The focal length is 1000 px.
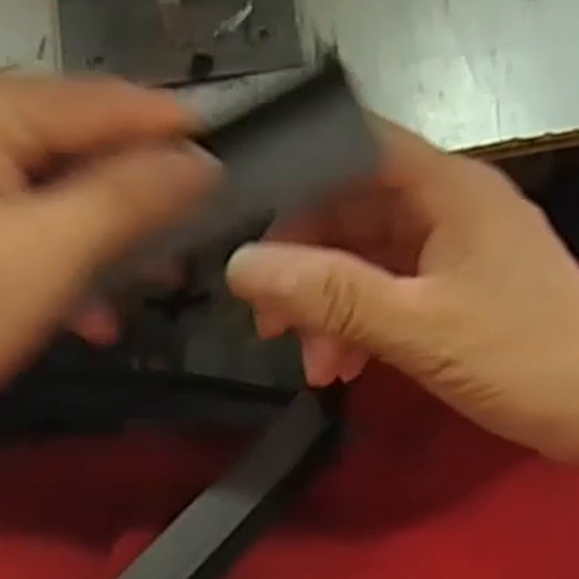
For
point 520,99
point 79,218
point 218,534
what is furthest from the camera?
point 218,534

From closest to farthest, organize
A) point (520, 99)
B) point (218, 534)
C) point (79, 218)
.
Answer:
1. point (79, 218)
2. point (520, 99)
3. point (218, 534)

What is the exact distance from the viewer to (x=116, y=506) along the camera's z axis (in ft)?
1.71

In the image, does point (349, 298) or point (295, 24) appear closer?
point (349, 298)

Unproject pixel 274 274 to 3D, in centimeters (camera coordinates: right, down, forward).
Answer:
(-0.4, -0.4, 26.5)

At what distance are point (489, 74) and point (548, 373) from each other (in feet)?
0.50

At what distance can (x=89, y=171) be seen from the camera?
0.847ft

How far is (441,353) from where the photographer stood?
0.879 feet

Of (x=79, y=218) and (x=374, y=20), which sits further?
(x=374, y=20)

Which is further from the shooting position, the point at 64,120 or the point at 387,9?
the point at 387,9

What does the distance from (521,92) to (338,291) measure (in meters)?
0.15

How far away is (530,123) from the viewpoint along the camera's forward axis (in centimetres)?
36.7

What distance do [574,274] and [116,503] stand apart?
32.0 cm

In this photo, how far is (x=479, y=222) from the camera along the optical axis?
272 millimetres

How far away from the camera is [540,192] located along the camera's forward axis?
0.61m

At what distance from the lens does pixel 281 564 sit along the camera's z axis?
1.559 ft

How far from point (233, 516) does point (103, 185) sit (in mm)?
272

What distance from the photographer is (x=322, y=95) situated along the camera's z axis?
0.875 ft

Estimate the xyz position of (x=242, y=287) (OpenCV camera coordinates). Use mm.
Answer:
(-12, -1, 266)

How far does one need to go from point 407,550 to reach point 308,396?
0.10m

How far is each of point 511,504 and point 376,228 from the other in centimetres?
21.6

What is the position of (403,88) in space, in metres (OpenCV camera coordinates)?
(0.044, -0.077, 0.378)

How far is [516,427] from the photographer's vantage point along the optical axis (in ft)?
0.89
